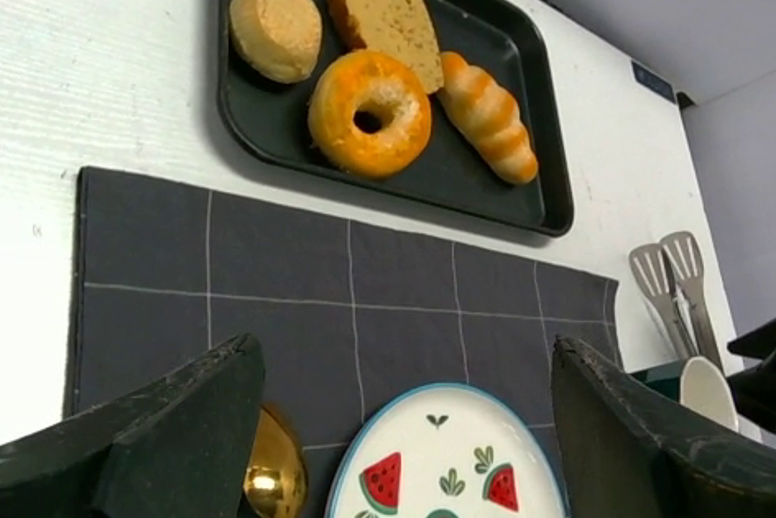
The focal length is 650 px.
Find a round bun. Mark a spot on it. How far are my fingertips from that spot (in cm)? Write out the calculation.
Where the fingertips would meet: pixel (404, 350), depth ≈ 14.9 cm
Round bun: pixel (273, 20), depth ≈ 39.9 cm
Ahead = object depth − fingertip depth = 39.9 − 14.9 = 25.0 cm
Right of the fingertips ≈ -9.1 cm
Down from the fingertips ≈ -17.6 cm
Total distance = √(ahead² + right² + down²) = √(25.0² + (-9.1)² + (-17.6)²) = 31.9 cm
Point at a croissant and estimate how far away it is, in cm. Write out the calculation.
Pixel: (479, 106)
Edge pixels: (442, 62), (537, 173)
Span in pixels = √((537 − 442)² + (173 − 62)²) = 146 px
True span ≈ 12.5 cm
Distance = focal length × true span ÷ span in pixels = 650 × 12.5 ÷ 146 = 55.7 cm
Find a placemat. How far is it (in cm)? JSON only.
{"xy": [365, 313], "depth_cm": 42.8}
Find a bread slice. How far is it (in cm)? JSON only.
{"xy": [377, 4], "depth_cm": 49.2}
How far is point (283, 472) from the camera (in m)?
0.35
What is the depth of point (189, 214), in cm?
36.4
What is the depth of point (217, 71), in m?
0.38
